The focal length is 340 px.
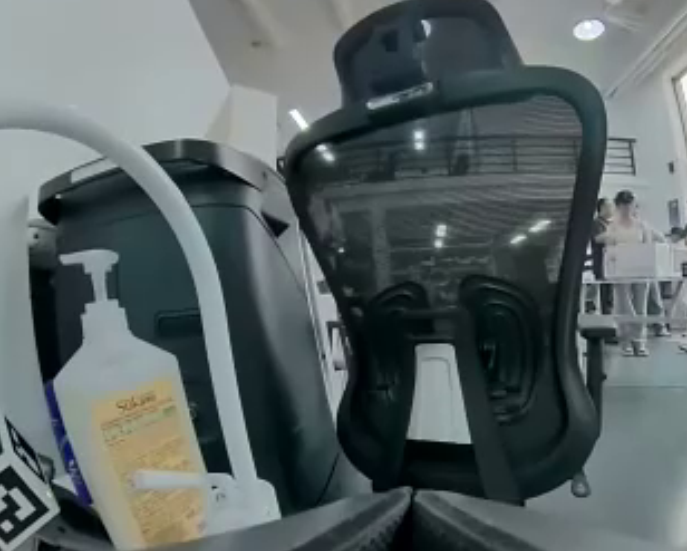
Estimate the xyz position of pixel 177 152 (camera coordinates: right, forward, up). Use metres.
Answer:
(-0.297, 0.585, 0.219)

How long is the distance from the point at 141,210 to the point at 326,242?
364 millimetres

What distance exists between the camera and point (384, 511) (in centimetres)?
8.2

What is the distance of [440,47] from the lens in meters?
0.435

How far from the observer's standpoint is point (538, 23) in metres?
4.538

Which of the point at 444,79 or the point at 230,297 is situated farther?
the point at 230,297

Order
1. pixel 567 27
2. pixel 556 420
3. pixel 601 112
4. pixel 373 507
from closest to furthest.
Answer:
pixel 373 507 → pixel 601 112 → pixel 556 420 → pixel 567 27

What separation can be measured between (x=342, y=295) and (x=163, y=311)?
33.0 centimetres

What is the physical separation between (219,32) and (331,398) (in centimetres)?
690.7

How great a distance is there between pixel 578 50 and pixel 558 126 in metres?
6.937

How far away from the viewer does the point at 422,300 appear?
55.9 cm

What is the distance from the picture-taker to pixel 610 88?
4.747m

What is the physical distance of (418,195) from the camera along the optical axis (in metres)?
0.508

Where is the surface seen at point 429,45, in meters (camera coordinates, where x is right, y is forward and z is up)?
(0.108, 0.433, 0.331)

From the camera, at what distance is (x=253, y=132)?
6.038ft

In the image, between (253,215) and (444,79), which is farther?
(253,215)

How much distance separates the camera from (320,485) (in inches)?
27.54

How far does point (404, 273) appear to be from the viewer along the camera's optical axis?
1.840 feet

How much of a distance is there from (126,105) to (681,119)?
24.564 ft

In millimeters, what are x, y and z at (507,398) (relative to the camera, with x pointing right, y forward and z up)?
(269, 491, -202)

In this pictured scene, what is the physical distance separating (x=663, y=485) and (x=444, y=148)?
1.487 metres

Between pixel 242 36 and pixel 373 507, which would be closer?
pixel 373 507

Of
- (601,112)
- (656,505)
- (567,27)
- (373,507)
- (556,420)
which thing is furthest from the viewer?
(567,27)
